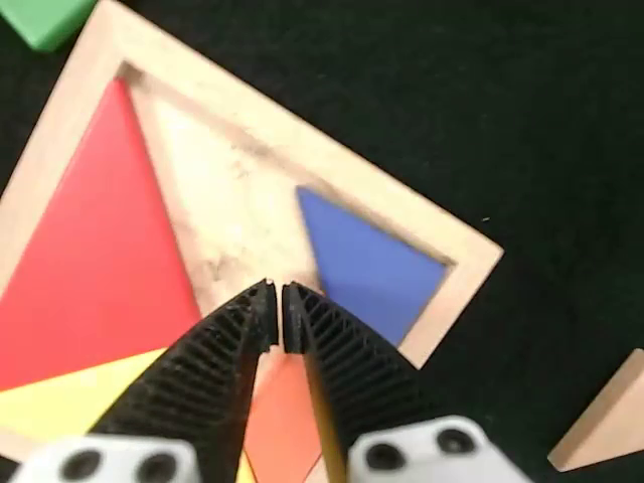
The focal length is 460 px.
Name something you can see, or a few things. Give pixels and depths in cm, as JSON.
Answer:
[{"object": "blue parallelogram", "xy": [368, 267], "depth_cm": 13.4}, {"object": "yellow triangle", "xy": [59, 404], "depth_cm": 13.0}, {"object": "red triangle", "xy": [92, 273], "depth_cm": 12.4}]

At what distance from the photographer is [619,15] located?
0.430ft

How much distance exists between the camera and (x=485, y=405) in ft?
0.505

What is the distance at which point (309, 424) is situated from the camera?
144 mm

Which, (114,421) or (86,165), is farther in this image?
(86,165)

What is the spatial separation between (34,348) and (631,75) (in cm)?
18.8

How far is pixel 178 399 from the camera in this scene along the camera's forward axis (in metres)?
0.087

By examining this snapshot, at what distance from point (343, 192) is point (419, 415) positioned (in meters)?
0.065

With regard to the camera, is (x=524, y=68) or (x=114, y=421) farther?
(x=524, y=68)

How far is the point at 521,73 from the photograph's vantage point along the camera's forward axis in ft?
0.431

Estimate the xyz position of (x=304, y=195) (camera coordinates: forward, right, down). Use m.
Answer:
(0.129, -0.003, -0.011)

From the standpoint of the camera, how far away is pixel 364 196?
13.0 centimetres

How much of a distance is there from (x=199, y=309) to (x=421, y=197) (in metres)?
0.072

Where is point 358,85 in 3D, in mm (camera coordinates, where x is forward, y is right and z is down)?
(126, 12, -41)

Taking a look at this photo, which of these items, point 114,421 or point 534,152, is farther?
point 534,152

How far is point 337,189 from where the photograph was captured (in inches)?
5.09

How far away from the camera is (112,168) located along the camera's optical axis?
0.120m

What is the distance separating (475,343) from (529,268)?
0.097ft
